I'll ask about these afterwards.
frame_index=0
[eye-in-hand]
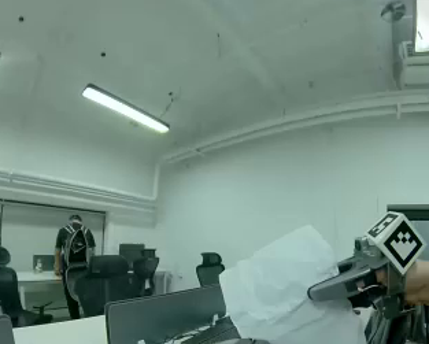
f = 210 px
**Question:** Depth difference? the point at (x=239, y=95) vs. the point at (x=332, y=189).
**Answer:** 91 centimetres.

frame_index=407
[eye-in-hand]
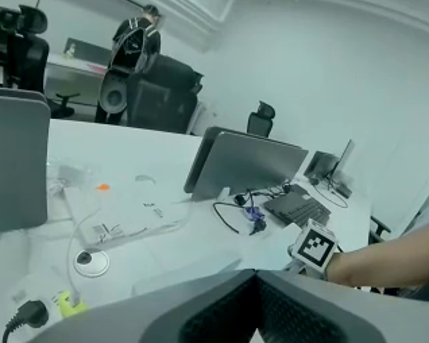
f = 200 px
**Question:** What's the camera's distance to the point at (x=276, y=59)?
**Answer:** 270 centimetres.

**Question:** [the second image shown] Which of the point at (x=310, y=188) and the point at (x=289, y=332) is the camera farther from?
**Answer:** The point at (x=310, y=188).

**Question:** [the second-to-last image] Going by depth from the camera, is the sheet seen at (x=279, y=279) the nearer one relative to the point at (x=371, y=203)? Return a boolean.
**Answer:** True

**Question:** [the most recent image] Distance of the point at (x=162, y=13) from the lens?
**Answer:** 286 centimetres.

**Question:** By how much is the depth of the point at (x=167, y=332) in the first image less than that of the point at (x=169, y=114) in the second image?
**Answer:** 46 centimetres.

